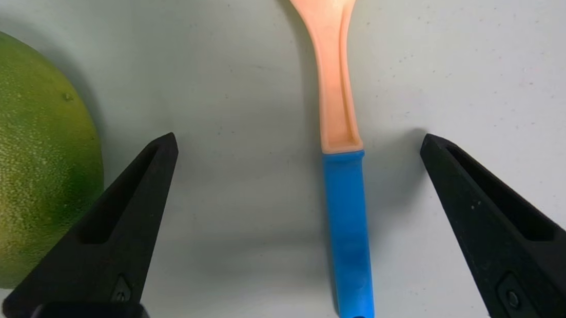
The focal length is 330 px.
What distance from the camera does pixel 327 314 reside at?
0.143 m

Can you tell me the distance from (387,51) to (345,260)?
0.082 m

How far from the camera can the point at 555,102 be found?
12.9 cm

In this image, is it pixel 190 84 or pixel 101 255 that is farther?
pixel 190 84

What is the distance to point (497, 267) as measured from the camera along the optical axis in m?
0.082

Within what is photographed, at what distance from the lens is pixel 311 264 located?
0.140 m

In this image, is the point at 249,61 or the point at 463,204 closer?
the point at 463,204

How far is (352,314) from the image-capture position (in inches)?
5.28

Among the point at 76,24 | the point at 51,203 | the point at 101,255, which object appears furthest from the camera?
the point at 76,24

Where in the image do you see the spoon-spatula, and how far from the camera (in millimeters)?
(348, 223), 127 millimeters

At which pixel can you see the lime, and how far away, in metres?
[10, 162], 0.085 metres

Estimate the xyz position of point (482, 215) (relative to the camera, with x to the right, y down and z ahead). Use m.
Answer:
(0.051, 0.014, 0.087)

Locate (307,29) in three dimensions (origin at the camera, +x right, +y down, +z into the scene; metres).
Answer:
(0.009, -0.050, 0.127)

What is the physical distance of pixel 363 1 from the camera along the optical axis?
126 mm

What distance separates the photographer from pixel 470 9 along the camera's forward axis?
0.411ft

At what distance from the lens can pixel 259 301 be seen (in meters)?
0.142

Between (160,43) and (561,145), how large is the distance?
162 mm

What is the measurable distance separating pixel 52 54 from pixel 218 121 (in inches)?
2.89

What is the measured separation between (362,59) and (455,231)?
0.228 feet
